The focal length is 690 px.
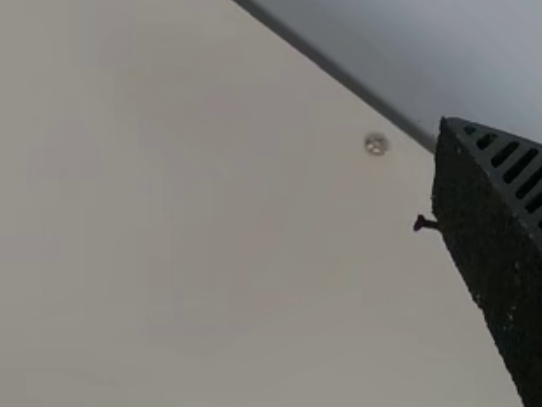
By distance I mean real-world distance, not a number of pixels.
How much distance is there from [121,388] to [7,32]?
0.706ft

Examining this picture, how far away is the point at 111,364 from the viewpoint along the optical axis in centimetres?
33.0

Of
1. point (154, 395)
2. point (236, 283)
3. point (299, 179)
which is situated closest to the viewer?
point (154, 395)

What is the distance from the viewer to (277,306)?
0.354 metres

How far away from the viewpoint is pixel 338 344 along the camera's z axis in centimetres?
35.2

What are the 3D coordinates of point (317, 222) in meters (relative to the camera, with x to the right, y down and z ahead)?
(0.025, 0.010, 0.376)

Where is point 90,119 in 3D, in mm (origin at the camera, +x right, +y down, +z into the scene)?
(-101, -47, 378)

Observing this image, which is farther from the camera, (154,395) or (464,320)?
(464,320)

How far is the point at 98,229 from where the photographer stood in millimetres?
355

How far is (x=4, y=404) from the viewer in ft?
1.037

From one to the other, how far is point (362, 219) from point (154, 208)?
4.45 inches

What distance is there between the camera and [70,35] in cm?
39.8

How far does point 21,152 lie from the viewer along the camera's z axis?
36.4 cm

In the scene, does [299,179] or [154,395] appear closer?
[154,395]

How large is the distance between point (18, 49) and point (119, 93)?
0.215ft

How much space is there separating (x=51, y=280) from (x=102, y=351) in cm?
4.4

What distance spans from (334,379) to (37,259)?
6.26 inches

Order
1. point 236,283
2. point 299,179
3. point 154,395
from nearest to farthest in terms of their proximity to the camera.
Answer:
point 154,395 < point 236,283 < point 299,179

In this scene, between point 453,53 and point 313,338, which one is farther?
point 453,53

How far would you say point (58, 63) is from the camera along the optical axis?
1.276ft

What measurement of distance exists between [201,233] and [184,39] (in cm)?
12.5

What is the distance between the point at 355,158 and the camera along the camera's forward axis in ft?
1.297

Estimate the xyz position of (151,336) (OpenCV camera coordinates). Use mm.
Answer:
(-58, 64, 338)
